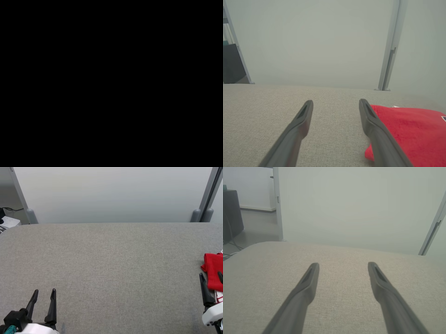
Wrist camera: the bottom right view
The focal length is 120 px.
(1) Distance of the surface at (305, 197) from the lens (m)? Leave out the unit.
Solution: 0.751
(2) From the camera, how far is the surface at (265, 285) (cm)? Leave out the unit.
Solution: 27.9
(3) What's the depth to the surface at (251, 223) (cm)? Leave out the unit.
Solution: 203.7
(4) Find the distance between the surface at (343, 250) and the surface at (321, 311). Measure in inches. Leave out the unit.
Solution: 10.9
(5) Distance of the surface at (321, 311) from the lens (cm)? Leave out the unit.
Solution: 22.8
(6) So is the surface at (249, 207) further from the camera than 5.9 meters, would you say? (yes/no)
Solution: No
